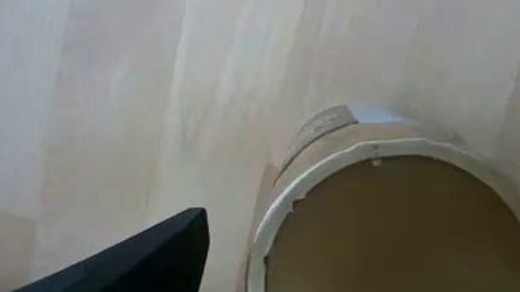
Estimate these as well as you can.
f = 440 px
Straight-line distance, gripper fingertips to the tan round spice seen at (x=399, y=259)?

2.6 cm

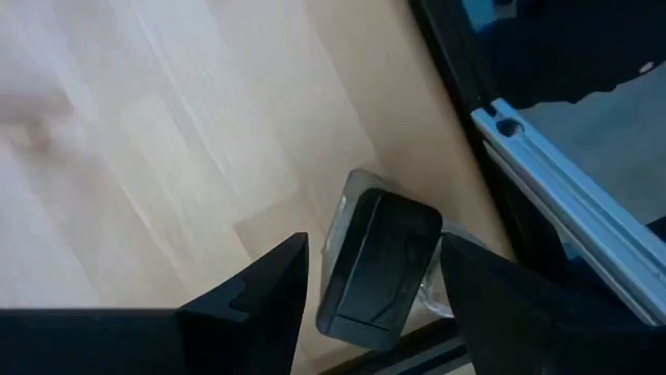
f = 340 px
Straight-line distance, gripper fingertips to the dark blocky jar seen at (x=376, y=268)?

1.6 cm

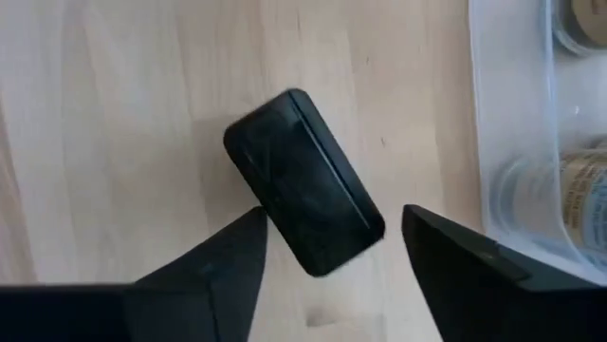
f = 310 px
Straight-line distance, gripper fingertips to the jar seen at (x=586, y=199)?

11.3 cm

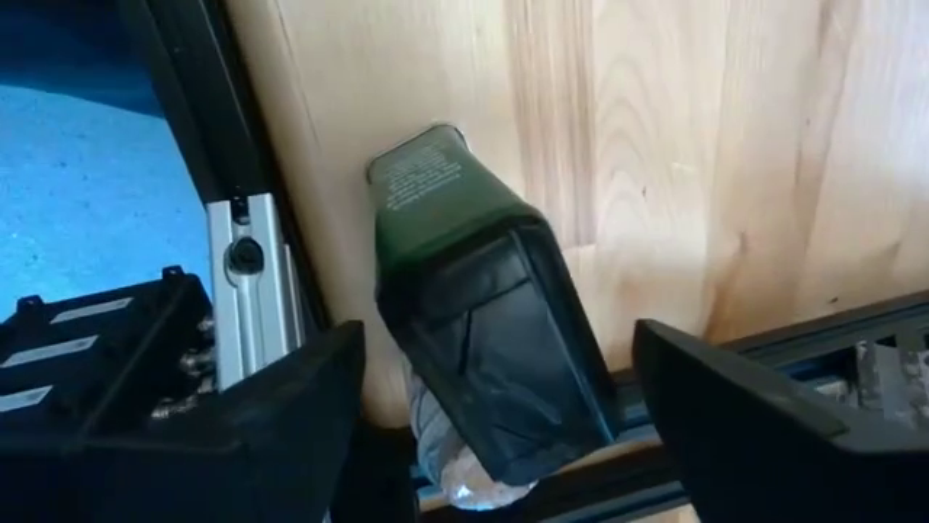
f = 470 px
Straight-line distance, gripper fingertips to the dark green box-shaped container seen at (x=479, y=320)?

3.4 cm

